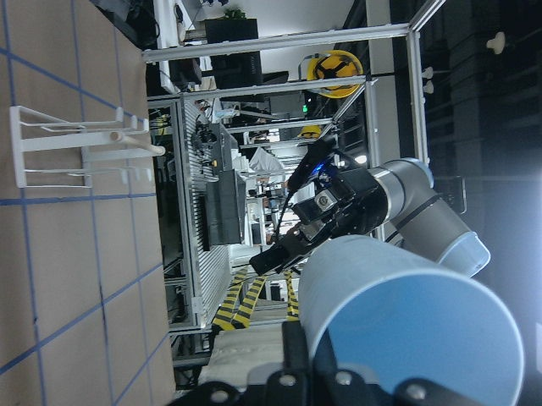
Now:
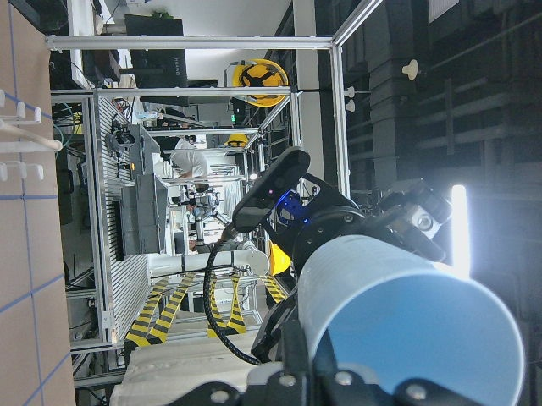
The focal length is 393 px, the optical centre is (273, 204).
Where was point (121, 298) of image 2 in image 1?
[208, 285]
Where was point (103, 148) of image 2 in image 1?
[189, 147]
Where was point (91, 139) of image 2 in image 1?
[178, 140]
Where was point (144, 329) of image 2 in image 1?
[228, 314]
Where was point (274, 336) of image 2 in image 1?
moved
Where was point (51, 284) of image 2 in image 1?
[152, 272]
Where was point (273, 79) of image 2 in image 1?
[347, 69]
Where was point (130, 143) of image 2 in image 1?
[212, 141]
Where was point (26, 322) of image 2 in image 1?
[136, 305]
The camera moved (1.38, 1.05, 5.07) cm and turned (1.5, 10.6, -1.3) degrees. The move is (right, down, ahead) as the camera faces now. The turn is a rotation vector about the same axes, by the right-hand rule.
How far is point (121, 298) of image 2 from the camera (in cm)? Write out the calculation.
Same point in image 1: (208, 285)
Lens distortion: small
With the camera's turn undone = (208, 285) rotated by (-1.5, -10.6, 1.3) degrees = (127, 298)
Shift in x = 127 - 121 = 6 px, too small to triangulate
Depth by eye: about 191.7 cm
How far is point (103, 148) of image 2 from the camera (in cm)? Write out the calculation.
Same point in image 1: (189, 147)
Lens distortion: small
With the camera's turn undone = (189, 147) rotated by (-1.5, -10.6, 1.3) degrees = (111, 152)
Shift in x = 111 - 103 = 8 px, too small to triangulate
Depth by eye: about 185.9 cm
